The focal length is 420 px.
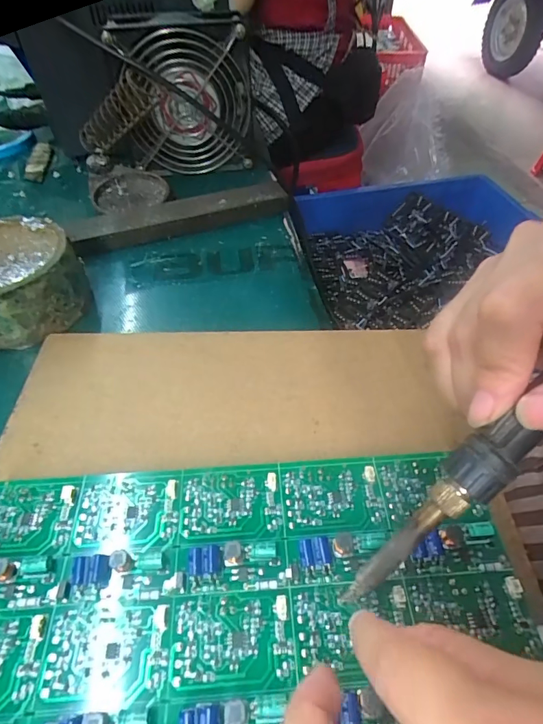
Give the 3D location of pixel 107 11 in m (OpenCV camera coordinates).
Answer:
(-0.130, -0.277, 0.333)

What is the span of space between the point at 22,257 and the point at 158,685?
28.8 cm

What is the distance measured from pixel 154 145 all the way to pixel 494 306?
35.8 centimetres

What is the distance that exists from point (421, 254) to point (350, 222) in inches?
7.41

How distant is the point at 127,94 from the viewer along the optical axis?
340 mm

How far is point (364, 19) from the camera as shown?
3.196ft

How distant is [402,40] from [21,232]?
1.517 m

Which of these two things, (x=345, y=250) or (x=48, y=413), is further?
(x=345, y=250)

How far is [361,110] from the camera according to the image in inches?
36.83

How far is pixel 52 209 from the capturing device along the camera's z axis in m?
0.373

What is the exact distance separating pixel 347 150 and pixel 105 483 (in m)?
1.021

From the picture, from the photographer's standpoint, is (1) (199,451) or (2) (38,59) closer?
(1) (199,451)

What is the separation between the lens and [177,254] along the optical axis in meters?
0.334

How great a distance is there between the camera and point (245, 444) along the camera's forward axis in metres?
0.225

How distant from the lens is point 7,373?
0.855 ft

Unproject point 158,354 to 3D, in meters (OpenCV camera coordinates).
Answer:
(-0.071, -0.005, 0.265)

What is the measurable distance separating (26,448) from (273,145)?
2.699 ft

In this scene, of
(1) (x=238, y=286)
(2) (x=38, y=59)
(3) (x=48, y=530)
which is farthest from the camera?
(2) (x=38, y=59)

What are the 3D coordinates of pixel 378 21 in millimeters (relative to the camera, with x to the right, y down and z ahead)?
(283, -898, 1115)

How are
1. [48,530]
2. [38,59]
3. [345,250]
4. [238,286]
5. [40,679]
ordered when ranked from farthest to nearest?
[345,250]
[38,59]
[238,286]
[48,530]
[40,679]

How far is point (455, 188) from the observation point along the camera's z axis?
1.011 m

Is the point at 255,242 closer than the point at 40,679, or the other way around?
the point at 40,679

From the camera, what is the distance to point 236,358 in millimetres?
264
